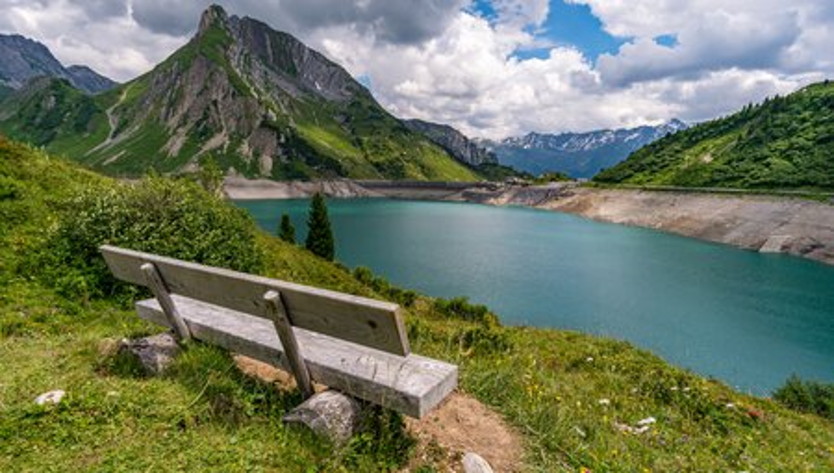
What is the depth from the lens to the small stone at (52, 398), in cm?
458.4
